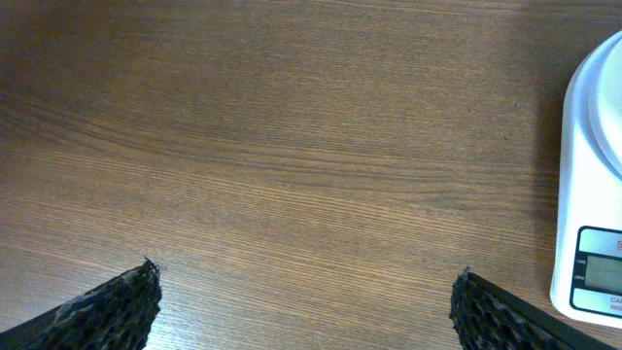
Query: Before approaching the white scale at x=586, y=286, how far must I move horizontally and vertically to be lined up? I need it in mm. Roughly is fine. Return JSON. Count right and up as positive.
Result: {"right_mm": 181, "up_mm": -84}
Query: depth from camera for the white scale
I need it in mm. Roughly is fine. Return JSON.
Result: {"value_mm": 205}
